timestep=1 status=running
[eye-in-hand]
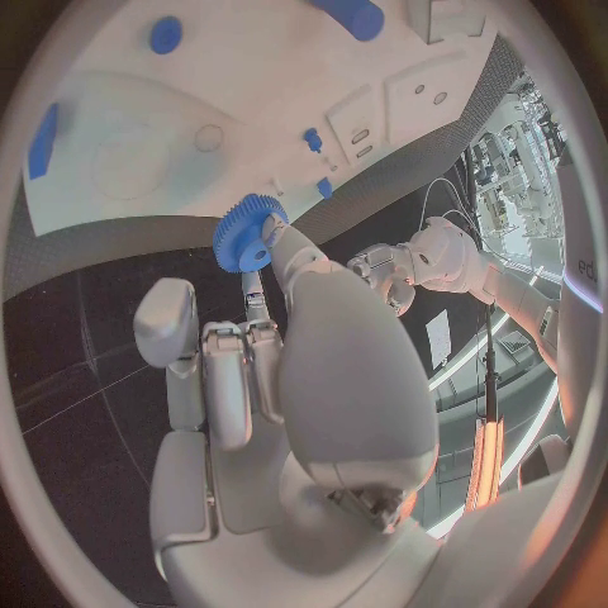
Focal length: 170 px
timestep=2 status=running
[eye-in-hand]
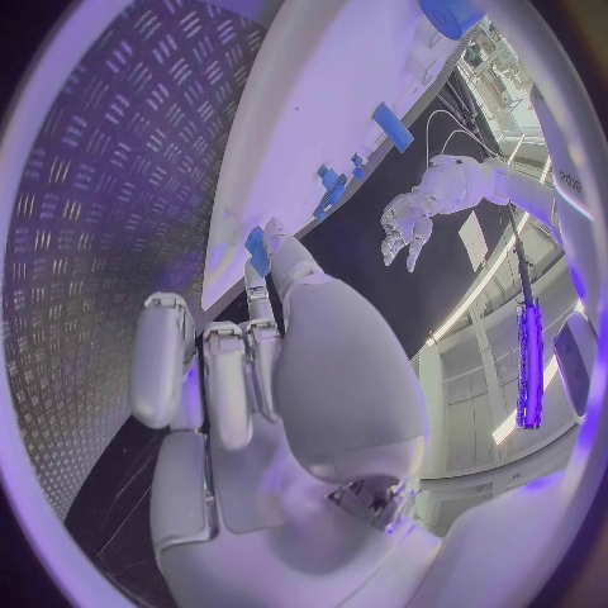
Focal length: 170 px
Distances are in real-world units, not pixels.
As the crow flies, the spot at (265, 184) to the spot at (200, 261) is 6.4 centimetres.
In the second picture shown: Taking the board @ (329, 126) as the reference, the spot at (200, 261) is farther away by 3.1 centimetres.
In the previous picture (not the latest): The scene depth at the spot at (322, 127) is 13.9 centimetres.
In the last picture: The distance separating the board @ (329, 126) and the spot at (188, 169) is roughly 7.6 centimetres.
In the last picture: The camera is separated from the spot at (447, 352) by 216.7 centimetres.
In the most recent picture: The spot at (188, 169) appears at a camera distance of 5.2 centimetres.
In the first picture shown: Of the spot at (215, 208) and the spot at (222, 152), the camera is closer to the spot at (222, 152).
